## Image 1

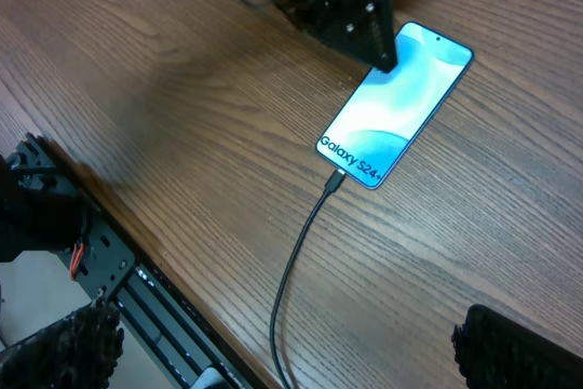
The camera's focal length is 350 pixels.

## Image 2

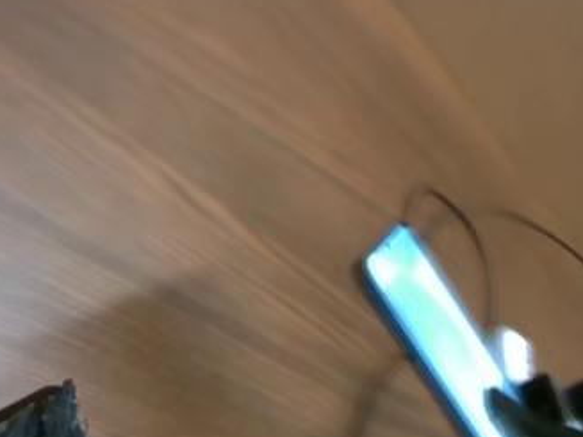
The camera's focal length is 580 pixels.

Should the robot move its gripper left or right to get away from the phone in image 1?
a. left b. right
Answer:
a
